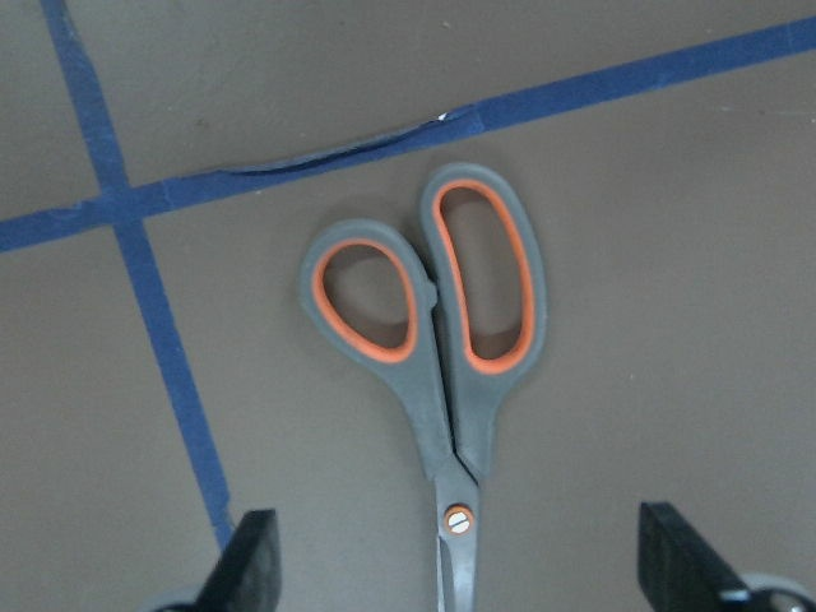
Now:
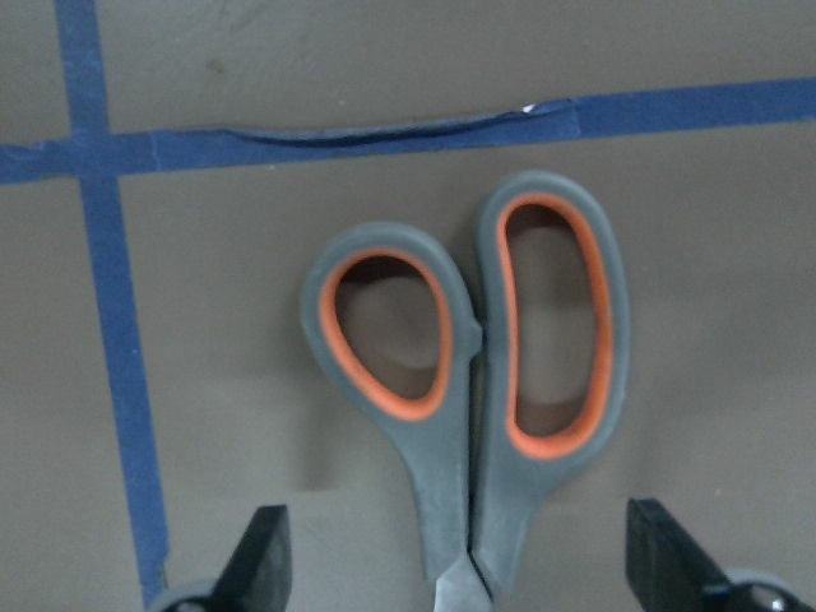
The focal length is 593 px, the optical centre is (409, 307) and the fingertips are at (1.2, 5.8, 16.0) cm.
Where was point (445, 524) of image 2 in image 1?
[433, 435]
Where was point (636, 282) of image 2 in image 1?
[543, 232]
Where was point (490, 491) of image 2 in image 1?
[462, 404]
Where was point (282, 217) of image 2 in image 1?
[273, 229]
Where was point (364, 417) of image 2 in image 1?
[359, 367]
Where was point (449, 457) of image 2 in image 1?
[428, 384]
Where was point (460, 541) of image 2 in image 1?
[447, 445]
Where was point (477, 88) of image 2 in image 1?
[402, 107]
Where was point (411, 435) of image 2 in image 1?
[397, 374]
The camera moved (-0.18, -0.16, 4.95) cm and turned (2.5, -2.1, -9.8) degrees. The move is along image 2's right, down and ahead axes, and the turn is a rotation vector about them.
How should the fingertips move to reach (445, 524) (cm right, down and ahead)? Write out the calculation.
In image 1: (433, 435)
Lens distortion: small
Without the rotation = (433, 435) rotated by (-2.5, 2.1, 9.8) degrees = (430, 467)
Parallax in y = 467 - 524 = -57 px
Pixels from centre = 467 - 307 = 160 px
Depth = (focal length × move down - pixels from centre × move ahead) / parallax = (593 × (-0.16) - 160 × 4.95) / (-57) = (-94.88 - 792) / (-57) = -886.88 / (-57) = 15.6 cm
Right of the camera = (x - centre x) × depth / focal length = (445 - 409) × 15.6 / 593 = 0.9 cm
Down from the camera = (y - centre y) × depth / focal length = (524 - 307) × 15.6 / 593 = 5.7 cm
From the fingertips = (right, down, depth) - fingertips = (0.9, 5.7, 15.6) - (1.2, 5.8, 16.0) = (-0.3, -0.1, -0.4) cm
Would the fingertips close on that exact spot? yes
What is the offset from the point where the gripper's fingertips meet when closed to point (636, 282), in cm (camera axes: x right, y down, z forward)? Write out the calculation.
In image 1: (543, 232)
Lens distortion: small
Without the rotation = (543, 232) rotated by (-2.5, 2.1, 9.8) degrees = (574, 283)
Parallax in x = 574 - 636 = -62 px
Pixels from centre = 574 - 409 = 165 px
Depth = (focal length × move right - pixels from centre × move ahead) / parallax = (593 × (-0.18) - 165 × 4.95) / (-62) = (-106.74 - 816.75) / (-62) = -923.49 / (-62) = 14.9 cm
Right of the camera = (x - centre x) × depth / focal length = (636 - 409) × 14.9 / 593 = 5.7 cm
Down from the camera = (y - centre y) × depth / focal length = (282 - 307) × 14.9 / 593 = -0.6 cm
From the fingertips = (right, down, depth) - fingertips = (5.7, -0.6, 14.9) - (1.2, 5.8, 16.0) = (4.5, -6.4, -1.1) cm
Would the fingertips close on that exact spot? no
